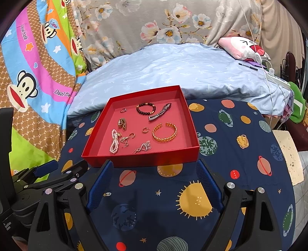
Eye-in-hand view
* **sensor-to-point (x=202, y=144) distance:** 25 cm
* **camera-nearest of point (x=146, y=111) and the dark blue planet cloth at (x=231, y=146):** the dark blue planet cloth at (x=231, y=146)
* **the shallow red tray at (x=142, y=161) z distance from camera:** 22 cm
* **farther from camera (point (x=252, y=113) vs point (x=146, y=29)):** point (x=146, y=29)
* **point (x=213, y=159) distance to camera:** 21 cm
